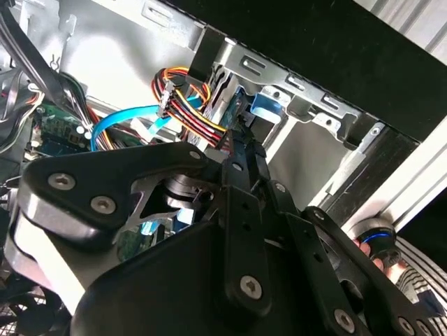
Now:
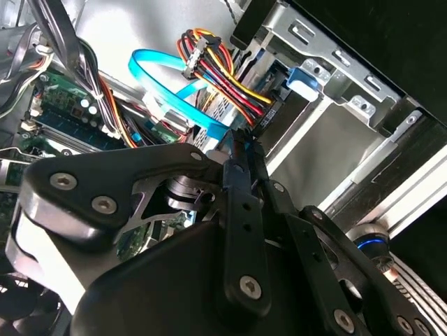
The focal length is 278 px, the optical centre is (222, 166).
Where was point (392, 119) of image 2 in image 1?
[356, 133]
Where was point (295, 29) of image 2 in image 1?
[245, 63]
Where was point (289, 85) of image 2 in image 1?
[252, 111]
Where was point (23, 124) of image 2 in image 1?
[26, 154]
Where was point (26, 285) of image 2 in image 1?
[44, 302]
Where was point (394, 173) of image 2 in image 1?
[366, 183]
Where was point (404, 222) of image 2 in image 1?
[407, 215]
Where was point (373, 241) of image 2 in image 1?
[378, 235]
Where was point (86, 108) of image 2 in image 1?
[82, 134]
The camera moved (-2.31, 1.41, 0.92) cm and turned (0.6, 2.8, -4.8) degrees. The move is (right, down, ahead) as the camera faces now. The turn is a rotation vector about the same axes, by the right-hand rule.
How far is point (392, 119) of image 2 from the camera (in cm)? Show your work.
Same point in image 1: (356, 133)
Lens distortion: small
Corrected for the turn = (356, 133) rotated by (-0.6, -2.8, 4.8) degrees = (342, 147)
Parallax in x = 342 − 392 = -50 px
Pixels from centre = 342 − 222 = 120 px
Depth = (focal length × move right − pixels from centre × move ahead) / parallax = (278 × (-2.31) − 120 × 0.92) / (-50) = (-642.18 − 110.4) / (-50) = -752.58 / (-50) = 15.1 cm
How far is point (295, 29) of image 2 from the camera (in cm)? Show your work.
Same point in image 1: (245, 63)
Lens distortion: small
Corrected for the turn = (245, 63) rotated by (-0.6, -2.8, 4.8) degrees = (240, 68)
Parallax in x = 240 − 295 = -55 px
Pixels from centre = 240 − 222 = 18 px
Depth = (focal length × move right − pixels from centre × move ahead) / parallax = (278 × (-2.31) − 18 × 0.92) / (-55) = (-642.18 − 16.56) / (-55) = -658.74 / (-55) = 12.0 cm
